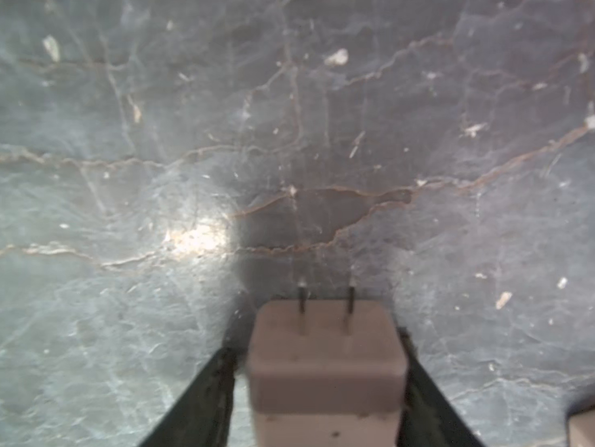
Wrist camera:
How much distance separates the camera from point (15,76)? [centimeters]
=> 7.4 centimeters
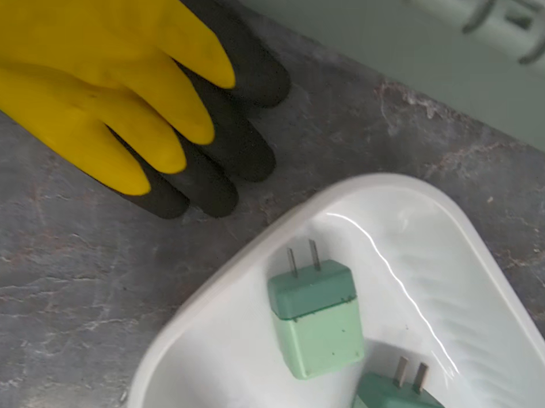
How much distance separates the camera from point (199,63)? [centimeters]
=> 17.3 centimeters
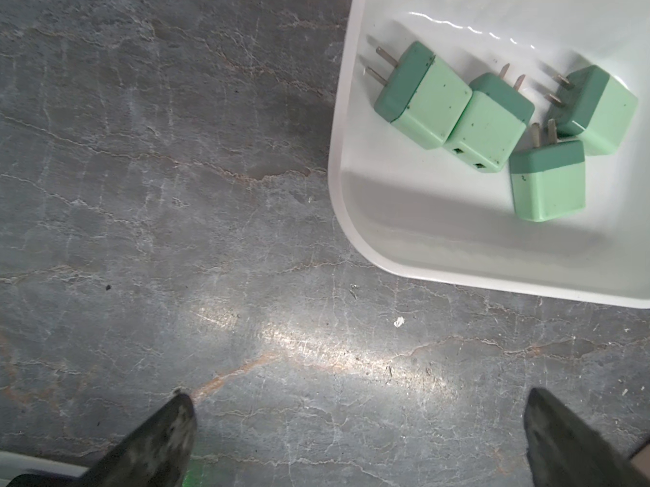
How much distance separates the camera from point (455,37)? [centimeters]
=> 20.7 centimeters
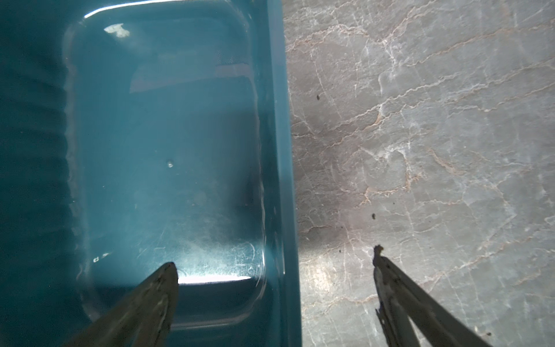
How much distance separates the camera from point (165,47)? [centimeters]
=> 14.2 centimeters
